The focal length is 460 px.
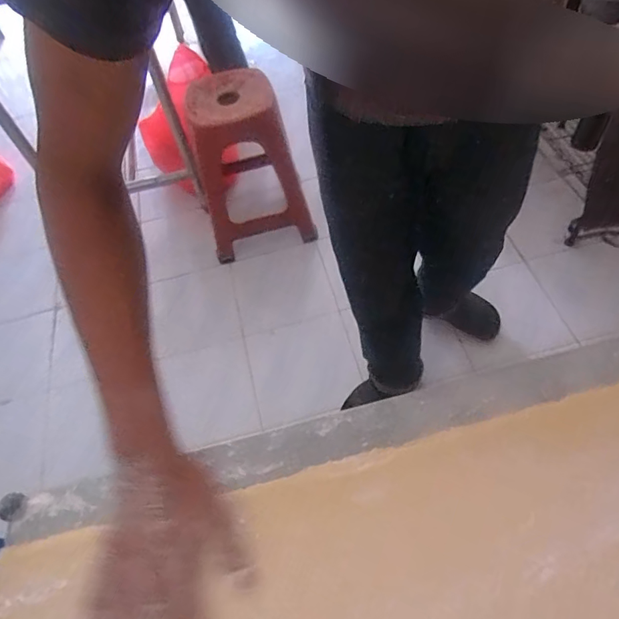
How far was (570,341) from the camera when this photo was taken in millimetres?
1311

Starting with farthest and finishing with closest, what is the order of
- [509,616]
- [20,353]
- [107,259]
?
[20,353] → [107,259] → [509,616]

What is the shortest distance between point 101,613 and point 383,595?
0.220 meters

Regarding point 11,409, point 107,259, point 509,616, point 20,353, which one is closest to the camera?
point 509,616

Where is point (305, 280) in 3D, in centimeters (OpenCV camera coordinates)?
(-1.4, -9.6, 154.1)

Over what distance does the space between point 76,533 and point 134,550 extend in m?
0.074

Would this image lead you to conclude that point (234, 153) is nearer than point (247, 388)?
No

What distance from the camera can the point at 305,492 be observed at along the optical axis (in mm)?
408

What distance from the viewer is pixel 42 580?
386 millimetres

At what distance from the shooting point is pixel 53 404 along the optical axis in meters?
1.338

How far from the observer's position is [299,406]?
129.2 cm

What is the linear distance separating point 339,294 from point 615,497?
44.54 inches

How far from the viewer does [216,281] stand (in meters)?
1.573

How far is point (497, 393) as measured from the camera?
0.434 m

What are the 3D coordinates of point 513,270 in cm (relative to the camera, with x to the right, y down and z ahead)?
(63.1, -12.1, 143.6)

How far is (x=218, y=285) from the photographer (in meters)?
1.555

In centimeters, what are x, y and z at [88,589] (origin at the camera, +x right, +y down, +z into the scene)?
(-17.7, 22.4, 37.1)

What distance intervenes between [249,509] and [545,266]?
1.332m

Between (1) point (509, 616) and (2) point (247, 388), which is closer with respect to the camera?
(1) point (509, 616)

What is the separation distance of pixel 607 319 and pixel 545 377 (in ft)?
3.624

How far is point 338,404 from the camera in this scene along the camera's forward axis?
1.274 metres

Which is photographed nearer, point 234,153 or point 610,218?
point 610,218

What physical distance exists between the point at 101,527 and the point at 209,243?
1369 mm
